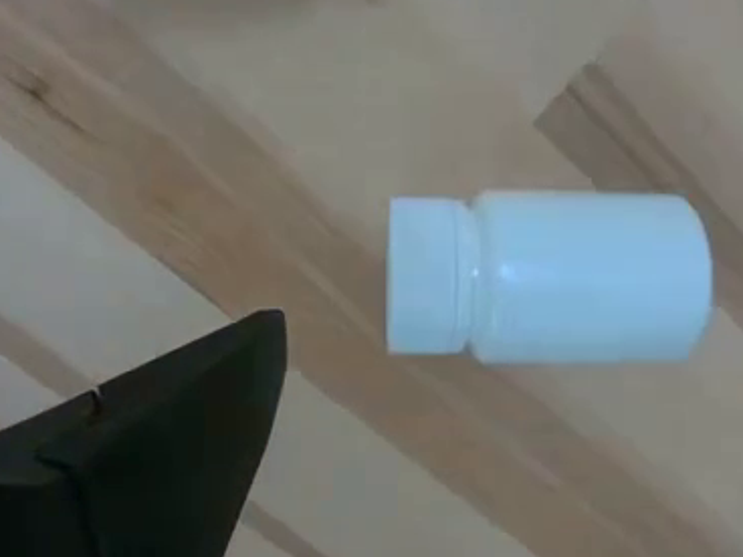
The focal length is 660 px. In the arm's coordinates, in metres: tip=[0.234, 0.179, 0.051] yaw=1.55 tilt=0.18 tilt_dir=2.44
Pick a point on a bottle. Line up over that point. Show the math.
Bottle: pixel (536, 277)
Going straight down, the gripper lands at: (501, 281)
Error right in the picture ≈ 0.007 m
Error up in the picture ≈ 0.000 m
Picture right, in the arm's axes = (cos(yaw), sin(yaw)) = (cos(1.55), sin(1.55)) = (0.021, 1.000)
Picture up, in the arm's axes = (-sin(yaw), cos(yaw)) = (-1.000, 0.021)
Move = error right × picture right + error up × picture up = 0.007 × (0.021, 1.000) + 0.000 × (-1.000, 0.021) = (0.000, 0.007) m
Goal = tip + move = (0.234, 0.179) + (0.000, 0.007) = (0.234, 0.186) m
Distance to move = √(0.000² + 0.007²) = 0.007 m
Lined up to begin with (within 0.02 m)? 0.007 < 0.02, so yes
